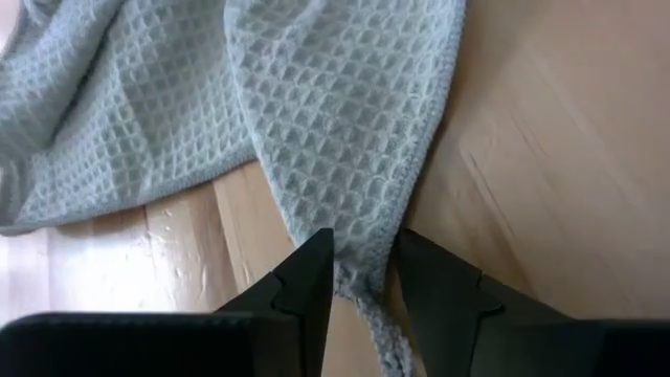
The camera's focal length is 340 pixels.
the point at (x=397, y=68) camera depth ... 12 cm
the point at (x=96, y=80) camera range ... 18 cm
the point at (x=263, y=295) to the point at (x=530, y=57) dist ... 11 cm
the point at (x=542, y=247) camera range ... 10 cm
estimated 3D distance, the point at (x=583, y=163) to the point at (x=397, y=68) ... 7 cm
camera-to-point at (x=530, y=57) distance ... 11 cm
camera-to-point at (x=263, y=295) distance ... 6 cm
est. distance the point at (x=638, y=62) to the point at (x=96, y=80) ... 23 cm
